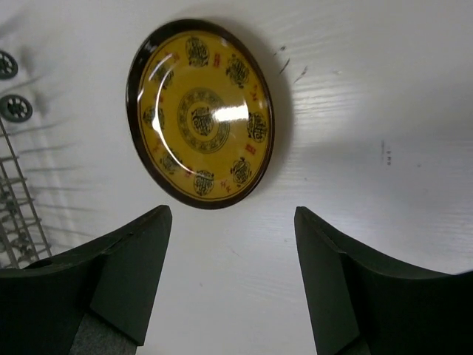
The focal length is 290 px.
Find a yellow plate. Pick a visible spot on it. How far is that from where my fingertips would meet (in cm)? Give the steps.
Where the fingertips would meet: pixel (231, 212), depth ≈ 14.9 cm
Yellow plate: pixel (199, 106), depth ≈ 23.9 cm
Ahead = object depth - fingertip depth = 23.9 - 14.9 = 9.0 cm
Right of the fingertips ≈ -3.0 cm
Down from the fingertips ≈ -7.5 cm
Straight-line distance = √(ahead² + right² + down²) = √(9.0² + (-3.0)² + (-7.5)²) = 12.1 cm
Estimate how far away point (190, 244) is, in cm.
30.2
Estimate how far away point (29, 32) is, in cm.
34.0
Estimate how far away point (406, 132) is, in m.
0.171
